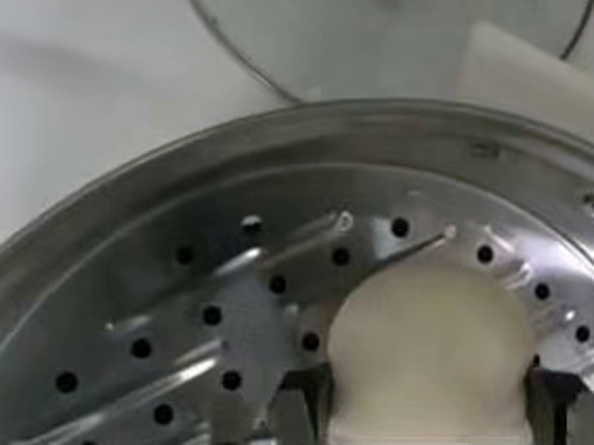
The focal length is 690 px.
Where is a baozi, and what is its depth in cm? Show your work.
Position in the image: (429, 345)
Opposite edges: (328, 350), (532, 350)
Apparent size = 532 - 328 = 204 px
Actual size ≈ 6.5 cm
Distance = focal length * actual size / apparent size = 690 * 6.5 / 204 = 22.0 cm
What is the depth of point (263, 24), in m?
0.393
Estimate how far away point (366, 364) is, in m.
0.213
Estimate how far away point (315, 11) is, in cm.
40.1
